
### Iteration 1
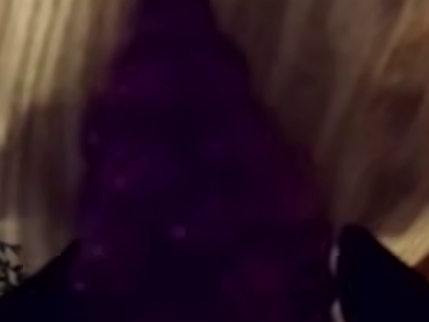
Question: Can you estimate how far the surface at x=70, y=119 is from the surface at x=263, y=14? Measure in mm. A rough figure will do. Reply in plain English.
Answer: It comes to 51 millimeters.


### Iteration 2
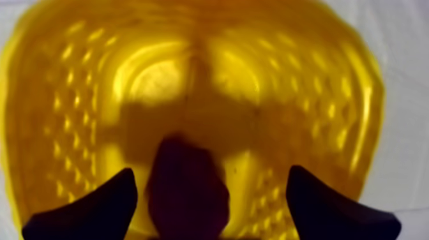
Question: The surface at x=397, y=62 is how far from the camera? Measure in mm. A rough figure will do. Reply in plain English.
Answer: The surface at x=397, y=62 sits about 218 millimeters away.

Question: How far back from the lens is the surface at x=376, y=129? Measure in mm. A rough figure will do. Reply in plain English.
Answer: Roughly 228 millimeters from the viewpoint.


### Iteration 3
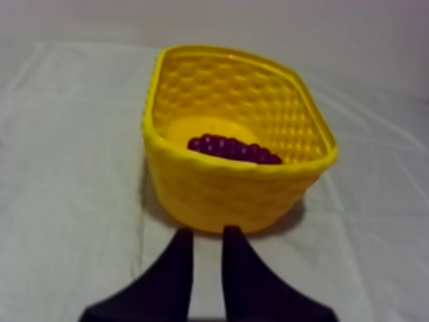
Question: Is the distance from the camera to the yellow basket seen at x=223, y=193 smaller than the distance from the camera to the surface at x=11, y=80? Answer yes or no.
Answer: yes

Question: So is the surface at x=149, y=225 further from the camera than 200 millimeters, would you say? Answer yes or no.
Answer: yes

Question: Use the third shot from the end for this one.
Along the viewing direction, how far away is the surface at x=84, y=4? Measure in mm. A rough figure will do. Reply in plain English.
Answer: That's 89 millimeters.

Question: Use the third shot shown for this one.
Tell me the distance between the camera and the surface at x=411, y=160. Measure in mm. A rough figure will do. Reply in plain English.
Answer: Close to 485 millimeters.

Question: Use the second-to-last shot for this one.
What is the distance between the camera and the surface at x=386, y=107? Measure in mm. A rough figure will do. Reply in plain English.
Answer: 228 millimeters from the camera.

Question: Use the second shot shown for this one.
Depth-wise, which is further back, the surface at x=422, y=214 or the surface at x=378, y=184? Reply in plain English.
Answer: The surface at x=422, y=214 is the more distant one.

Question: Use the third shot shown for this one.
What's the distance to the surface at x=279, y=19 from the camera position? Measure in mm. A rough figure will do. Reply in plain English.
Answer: It's 582 millimeters away.

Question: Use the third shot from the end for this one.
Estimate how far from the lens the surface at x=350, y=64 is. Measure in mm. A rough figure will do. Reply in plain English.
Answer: Roughly 95 millimeters from the viewpoint.

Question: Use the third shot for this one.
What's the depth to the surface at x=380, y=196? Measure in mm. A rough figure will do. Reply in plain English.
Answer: Its depth is about 404 millimeters.

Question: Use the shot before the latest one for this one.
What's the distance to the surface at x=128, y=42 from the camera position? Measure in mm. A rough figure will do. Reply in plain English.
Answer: 161 millimeters or so.

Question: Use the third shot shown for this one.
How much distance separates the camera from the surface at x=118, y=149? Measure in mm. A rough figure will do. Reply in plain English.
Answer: 373 millimeters from the camera.

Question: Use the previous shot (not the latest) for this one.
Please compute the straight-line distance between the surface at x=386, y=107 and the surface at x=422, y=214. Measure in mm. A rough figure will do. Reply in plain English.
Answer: Best guess: 242 millimeters.

